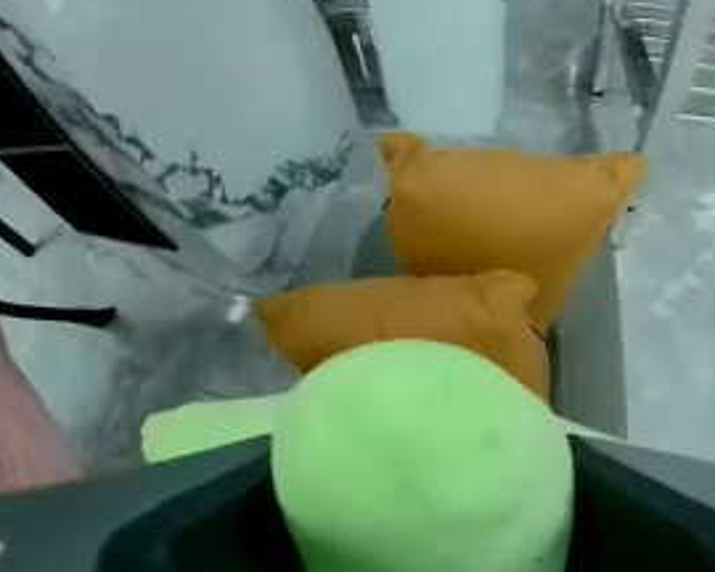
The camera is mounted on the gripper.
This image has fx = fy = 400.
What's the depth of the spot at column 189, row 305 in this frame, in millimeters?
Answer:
750 millimeters from the camera.
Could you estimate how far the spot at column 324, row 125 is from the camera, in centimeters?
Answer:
Roughly 71.6 centimeters.
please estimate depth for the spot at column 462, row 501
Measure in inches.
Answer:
Looks like 2.5 inches.
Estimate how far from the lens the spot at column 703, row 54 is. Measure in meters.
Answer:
Roughly 0.254 meters from the viewpoint.
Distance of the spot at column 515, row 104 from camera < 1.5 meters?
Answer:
yes
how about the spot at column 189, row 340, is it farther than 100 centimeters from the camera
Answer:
no
